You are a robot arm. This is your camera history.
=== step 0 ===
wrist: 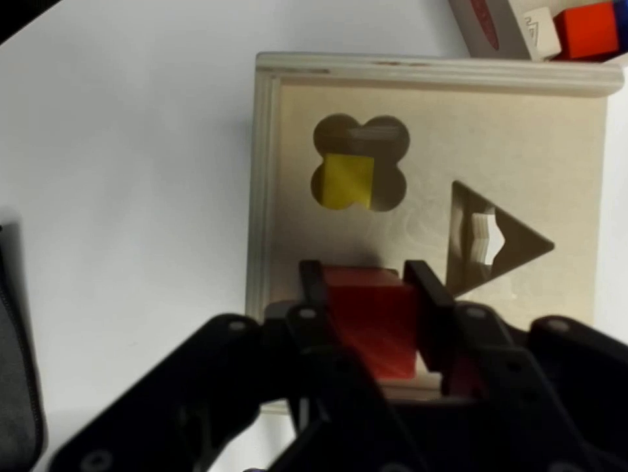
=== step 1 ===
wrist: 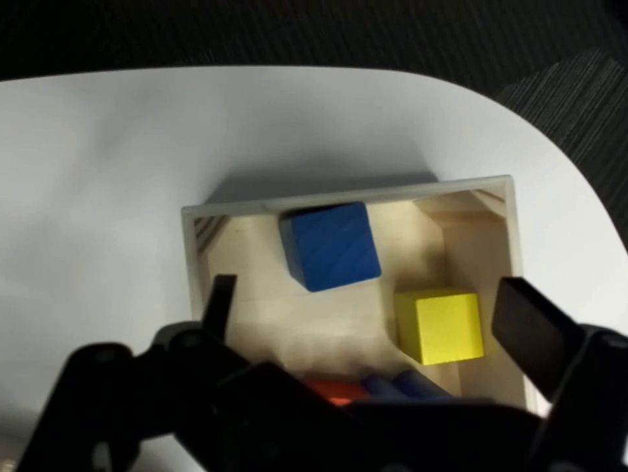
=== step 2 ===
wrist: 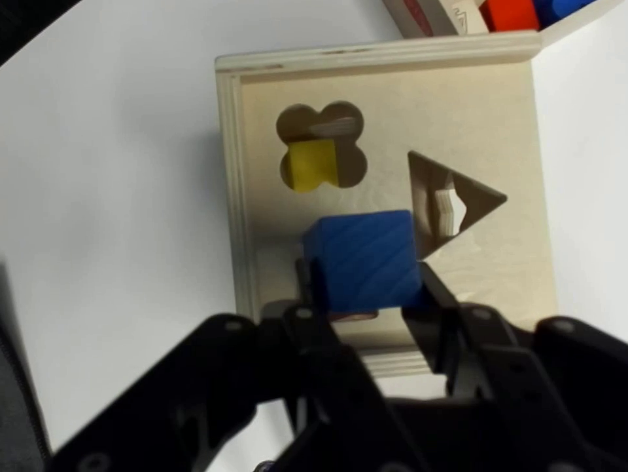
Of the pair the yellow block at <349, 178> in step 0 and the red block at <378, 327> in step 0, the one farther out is the yellow block.
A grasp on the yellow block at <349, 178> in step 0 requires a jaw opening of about 0.021 metres.
